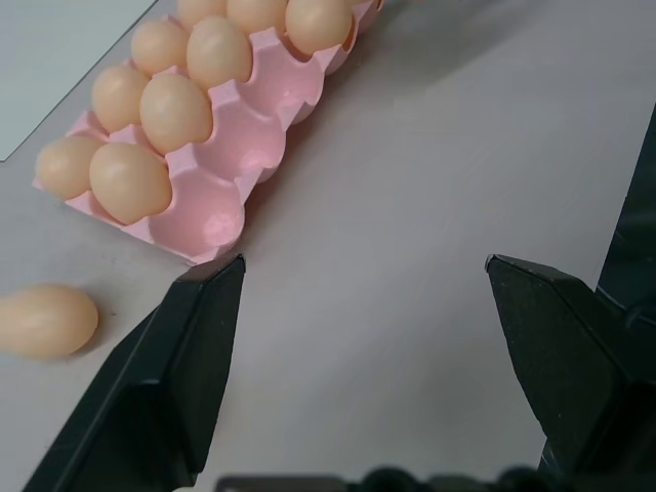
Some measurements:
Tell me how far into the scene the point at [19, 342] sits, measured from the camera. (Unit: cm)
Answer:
18.3 cm
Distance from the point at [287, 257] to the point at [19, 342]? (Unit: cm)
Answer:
12.9 cm
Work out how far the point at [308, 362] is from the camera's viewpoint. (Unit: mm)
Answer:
183 mm
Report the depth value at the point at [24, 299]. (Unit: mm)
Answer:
186 mm
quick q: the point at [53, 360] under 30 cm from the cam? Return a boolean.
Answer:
True
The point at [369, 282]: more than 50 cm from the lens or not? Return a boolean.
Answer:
False
